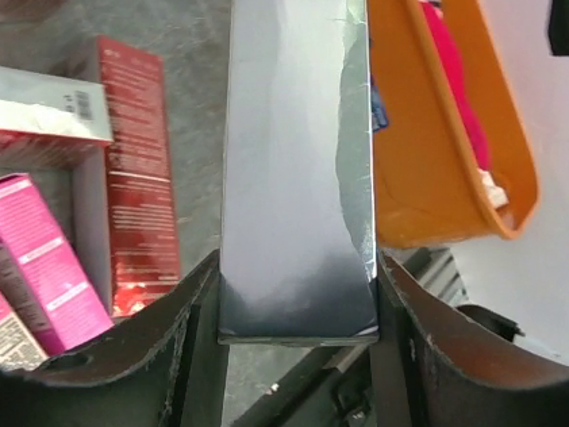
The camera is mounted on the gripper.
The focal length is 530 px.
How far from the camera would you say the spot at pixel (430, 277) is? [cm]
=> 77.2 cm
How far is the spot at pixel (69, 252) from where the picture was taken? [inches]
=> 12.4 in
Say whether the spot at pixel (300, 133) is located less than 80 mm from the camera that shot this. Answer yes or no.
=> no
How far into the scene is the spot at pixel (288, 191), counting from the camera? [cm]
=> 12.0 cm
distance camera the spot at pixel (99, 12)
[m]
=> 0.424 m
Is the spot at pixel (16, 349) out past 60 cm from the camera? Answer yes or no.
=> no
